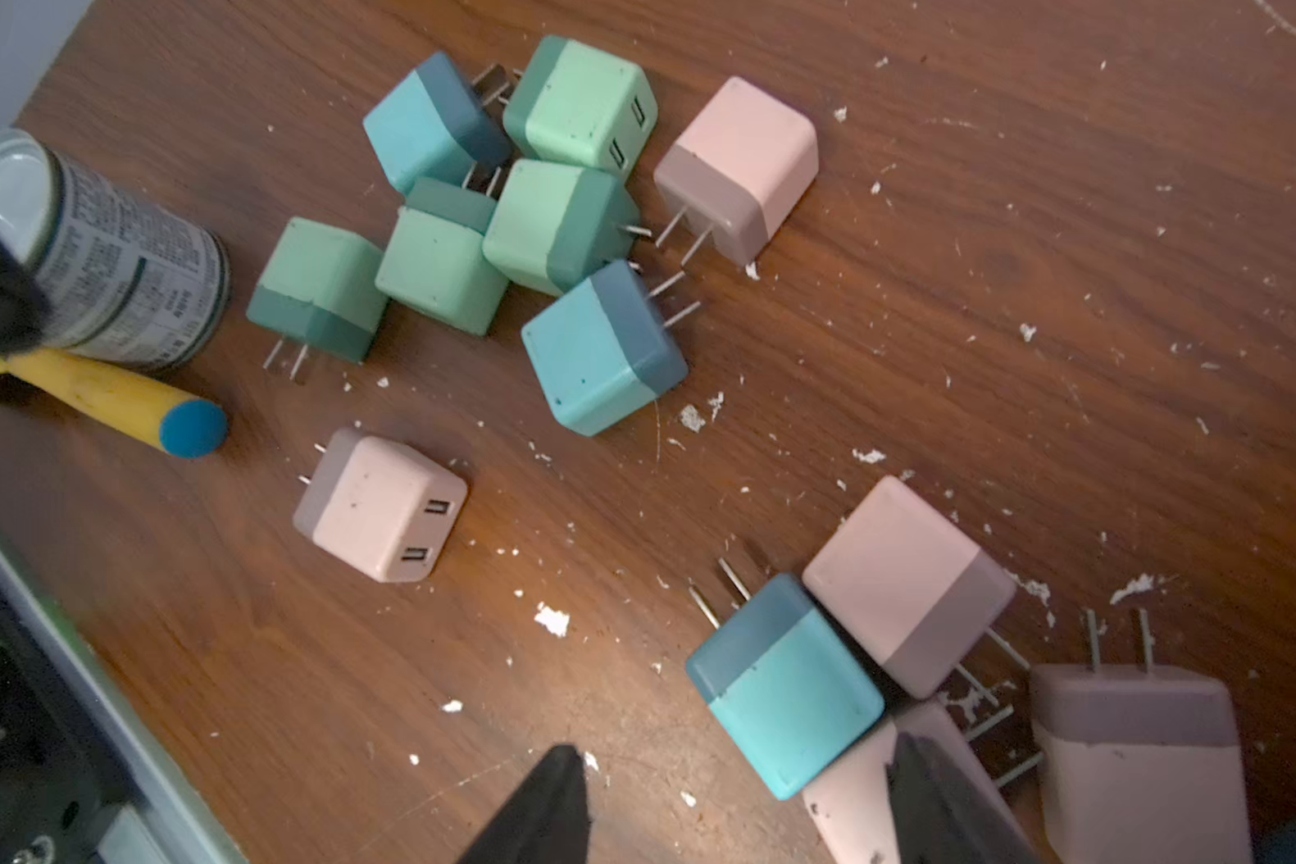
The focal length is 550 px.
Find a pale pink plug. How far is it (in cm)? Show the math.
Position in the image: (381, 502)
Opposite edges: (315, 470), (443, 543)
Size in pixels = √((443 - 315)² + (543 - 470)²) = 147 px
Physical size ≈ 5.6 cm
Depth = focal length · physical size / size in pixels = 550 · 5.6 / 147 = 21.0 cm
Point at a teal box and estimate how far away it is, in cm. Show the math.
Position in the image: (786, 689)
Opposite edges: (725, 730), (842, 643)
Size in pixels = √((842 - 725)² + (730 - 643)²) = 146 px
Physical size ≈ 4.2 cm
Depth = focal length · physical size / size in pixels = 550 · 4.2 / 146 = 15.8 cm
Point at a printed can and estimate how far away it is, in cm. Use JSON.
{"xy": [130, 272], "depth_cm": 24.1}
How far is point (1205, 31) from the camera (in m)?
0.204
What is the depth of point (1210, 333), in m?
0.181
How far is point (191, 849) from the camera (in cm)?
22.1
